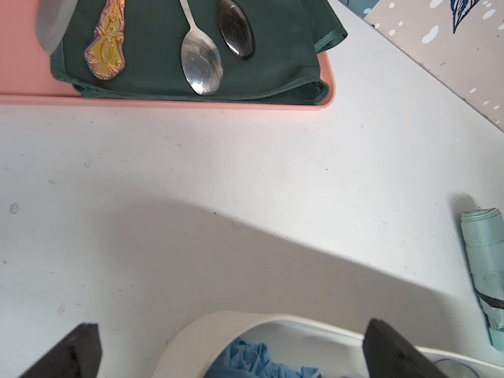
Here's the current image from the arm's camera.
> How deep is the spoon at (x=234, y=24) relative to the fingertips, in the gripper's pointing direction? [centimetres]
22.9 cm
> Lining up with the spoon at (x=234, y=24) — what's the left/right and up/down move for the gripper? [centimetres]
Right: 0.1 cm, up: 8.7 cm
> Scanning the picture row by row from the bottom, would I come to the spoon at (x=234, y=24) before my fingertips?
No
